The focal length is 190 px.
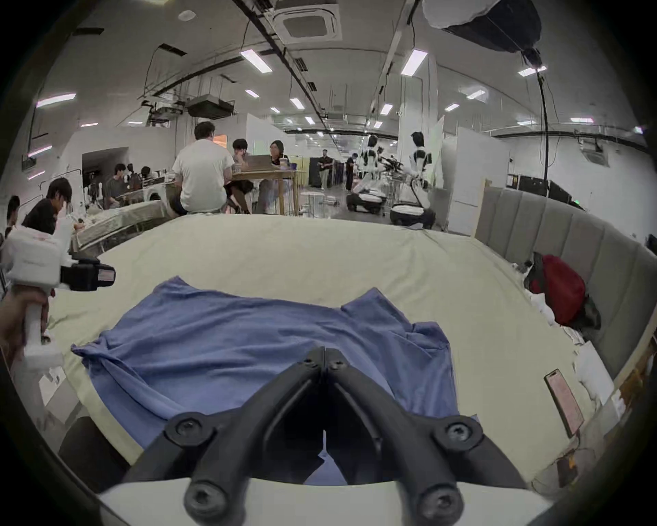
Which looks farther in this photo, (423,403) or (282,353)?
(282,353)

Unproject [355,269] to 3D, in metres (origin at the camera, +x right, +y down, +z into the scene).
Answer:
(0.076, 0.017, 0.545)

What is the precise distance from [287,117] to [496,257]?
8.806 m

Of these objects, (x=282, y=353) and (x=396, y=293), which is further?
(x=396, y=293)

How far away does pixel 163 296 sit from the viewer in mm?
345

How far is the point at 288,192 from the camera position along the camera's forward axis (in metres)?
2.669

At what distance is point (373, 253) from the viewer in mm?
655

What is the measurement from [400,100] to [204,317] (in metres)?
7.202

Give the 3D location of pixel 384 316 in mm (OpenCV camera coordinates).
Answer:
(99, 95, 328)

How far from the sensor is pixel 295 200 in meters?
2.395

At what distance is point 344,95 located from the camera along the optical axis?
18.965 ft

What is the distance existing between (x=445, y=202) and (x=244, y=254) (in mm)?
3246

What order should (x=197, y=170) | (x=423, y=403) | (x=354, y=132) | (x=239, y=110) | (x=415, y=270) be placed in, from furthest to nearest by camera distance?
(x=354, y=132), (x=239, y=110), (x=197, y=170), (x=415, y=270), (x=423, y=403)

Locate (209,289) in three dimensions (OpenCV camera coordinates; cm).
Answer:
(-27.1, 6.0, 38.9)

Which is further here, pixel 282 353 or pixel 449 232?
pixel 449 232

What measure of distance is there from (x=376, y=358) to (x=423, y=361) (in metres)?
0.075

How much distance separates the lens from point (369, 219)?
325.4 cm

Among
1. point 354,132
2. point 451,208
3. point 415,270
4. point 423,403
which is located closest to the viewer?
point 423,403

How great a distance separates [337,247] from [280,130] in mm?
8647

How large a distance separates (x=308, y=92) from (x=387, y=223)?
588.0cm

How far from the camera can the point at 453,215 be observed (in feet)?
8.522

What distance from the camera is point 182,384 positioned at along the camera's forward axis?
0.606 ft

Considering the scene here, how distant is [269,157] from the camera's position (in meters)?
1.988
